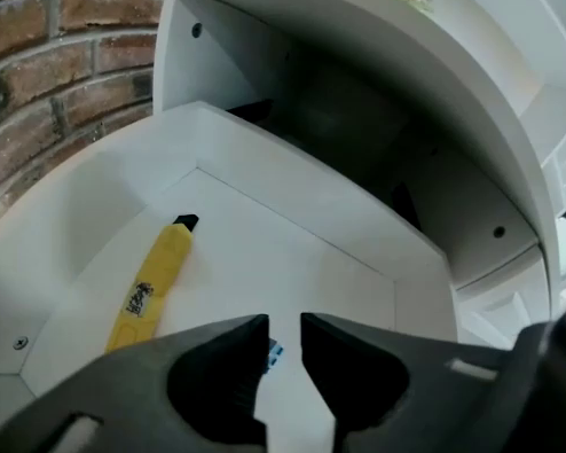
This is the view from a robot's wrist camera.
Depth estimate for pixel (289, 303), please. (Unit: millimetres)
It's 152 millimetres away.
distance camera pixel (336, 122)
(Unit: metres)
Roughly 0.533 metres.
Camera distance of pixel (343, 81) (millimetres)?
Roughly 441 millimetres from the viewpoint.
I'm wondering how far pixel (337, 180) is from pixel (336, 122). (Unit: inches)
I get 20.1 inches.
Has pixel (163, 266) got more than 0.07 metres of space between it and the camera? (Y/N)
Y.
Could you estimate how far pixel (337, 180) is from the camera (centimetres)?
I'd estimate 15.6 centimetres.
